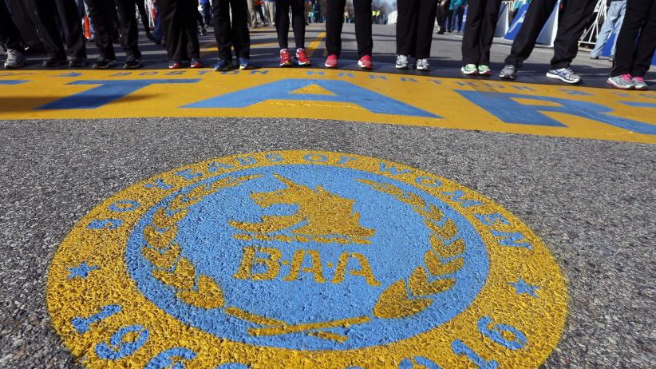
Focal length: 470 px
Okay, how far behind the yellow circle border located at (294, 362) does the unicorn emblem located at (306, 219) sit? Use cm.
Approximately 36.0 centimeters.

In this picture, how far from the camera is the painted seal on road? Use cm.
Approximately 90.5 centimeters.

Give an estimate of the distance between the yellow circle border located at (294, 362) and the blue inner circle located at (307, 286). Use cm.
Approximately 18.4 centimeters.

does the camera sit more than 60 centimeters from the spot at (154, 346)
(yes/no)
Yes.

